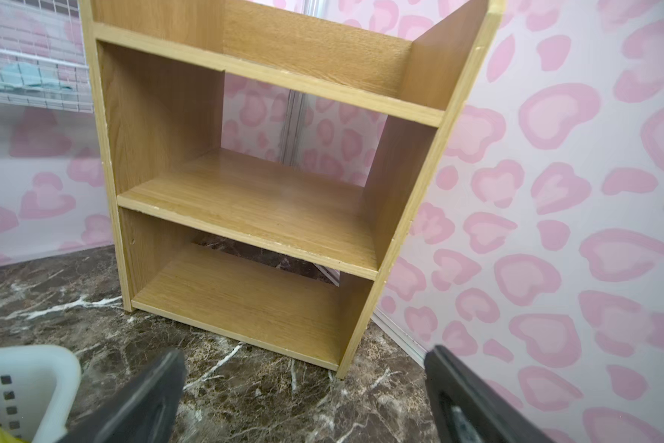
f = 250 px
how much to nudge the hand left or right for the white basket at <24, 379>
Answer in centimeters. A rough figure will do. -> Left: 21cm.
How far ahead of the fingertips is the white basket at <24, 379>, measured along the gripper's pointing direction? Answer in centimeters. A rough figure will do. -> ~6cm.
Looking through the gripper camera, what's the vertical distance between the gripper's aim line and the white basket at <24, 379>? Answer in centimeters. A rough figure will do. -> Down: 10cm.
